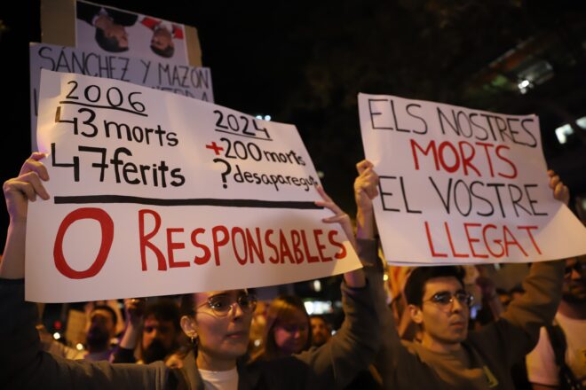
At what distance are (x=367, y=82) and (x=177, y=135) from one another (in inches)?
278

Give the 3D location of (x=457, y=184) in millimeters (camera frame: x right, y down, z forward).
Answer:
(1015, -63, 2857)

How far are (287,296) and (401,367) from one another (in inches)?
52.8

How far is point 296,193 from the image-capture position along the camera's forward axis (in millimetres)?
2469

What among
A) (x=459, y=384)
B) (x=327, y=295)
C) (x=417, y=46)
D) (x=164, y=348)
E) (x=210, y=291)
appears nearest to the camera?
(x=210, y=291)

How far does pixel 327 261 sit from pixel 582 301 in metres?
2.24

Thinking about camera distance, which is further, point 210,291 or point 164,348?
point 164,348

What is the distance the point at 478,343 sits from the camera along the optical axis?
2861mm

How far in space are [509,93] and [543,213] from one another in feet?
23.8

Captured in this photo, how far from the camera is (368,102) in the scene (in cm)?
280

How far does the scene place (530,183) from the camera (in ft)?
10.3

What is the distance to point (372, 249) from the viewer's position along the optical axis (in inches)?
96.8

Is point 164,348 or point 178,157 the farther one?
point 164,348

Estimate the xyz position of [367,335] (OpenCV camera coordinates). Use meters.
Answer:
(0.36, 0.69, 2.28)

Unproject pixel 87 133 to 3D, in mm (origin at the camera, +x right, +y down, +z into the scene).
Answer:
(-895, -269, 2020)

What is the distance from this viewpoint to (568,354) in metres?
3.30

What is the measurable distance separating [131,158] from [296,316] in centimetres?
186

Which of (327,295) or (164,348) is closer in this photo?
(164,348)

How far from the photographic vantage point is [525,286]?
3.10 metres

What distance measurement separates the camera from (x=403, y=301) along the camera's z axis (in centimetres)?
399

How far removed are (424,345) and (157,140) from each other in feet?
6.32

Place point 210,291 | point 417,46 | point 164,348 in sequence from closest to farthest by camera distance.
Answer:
1. point 210,291
2. point 164,348
3. point 417,46

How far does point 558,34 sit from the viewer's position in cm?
717
